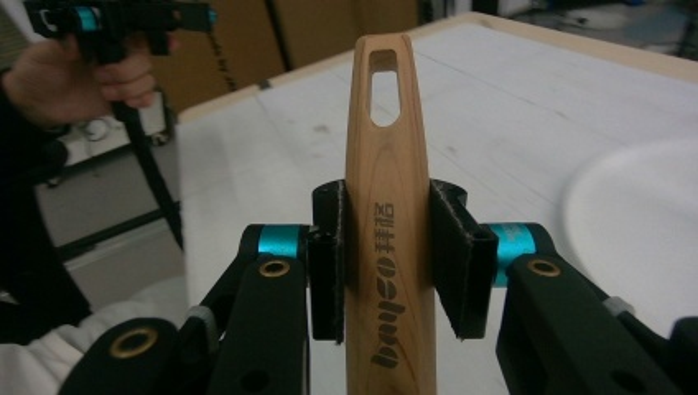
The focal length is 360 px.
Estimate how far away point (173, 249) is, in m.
1.307
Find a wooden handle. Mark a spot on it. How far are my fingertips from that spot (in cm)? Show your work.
Where the fingertips would meet: pixel (377, 217), depth ≈ 11.2 cm
Wooden handle: pixel (390, 354), depth ≈ 8.3 cm
Forward = object depth - fingertip depth = 8.3 - 11.2 = -2.9 cm
Right of the fingertips ≈ 0.1 cm
Down from the fingertips ≈ 3.0 cm
Distance = √(forward² + right² + down²) = √((-2.9)² + 0.1² + 3.0²) = 4.2 cm
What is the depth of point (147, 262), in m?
1.280
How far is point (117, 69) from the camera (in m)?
0.322
